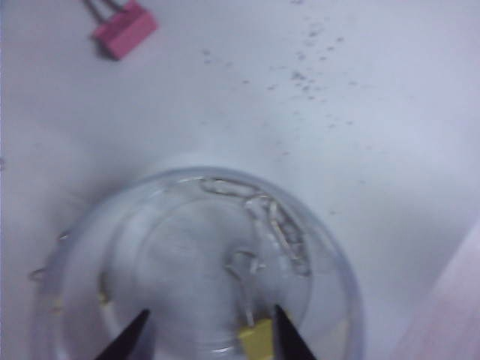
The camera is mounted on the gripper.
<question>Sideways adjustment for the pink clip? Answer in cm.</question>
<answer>Left by 4.5 cm.</answer>
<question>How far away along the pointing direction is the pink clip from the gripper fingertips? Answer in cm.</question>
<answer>10.8 cm.</answer>
